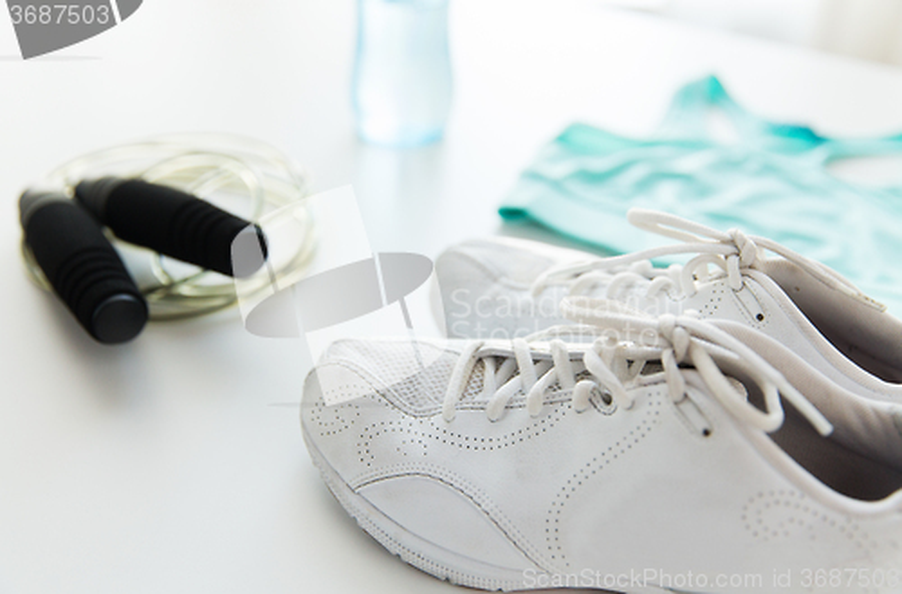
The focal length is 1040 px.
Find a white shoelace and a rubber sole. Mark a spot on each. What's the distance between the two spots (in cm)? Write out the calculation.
White shoelace: pixel (626, 367), depth ≈ 38.5 cm
Rubber sole: pixel (423, 547), depth ≈ 38.8 cm
Difference across the image ≈ 10.2 cm
Depth difference = 38.8 - 38.5 = 0.3 cm
Straight-line distance = √(difference across the image² + depth difference²) = √(10.2² + 0.3²) = 10.2 cm
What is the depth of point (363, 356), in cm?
43.1
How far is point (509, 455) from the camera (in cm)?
38.8
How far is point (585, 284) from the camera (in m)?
0.486
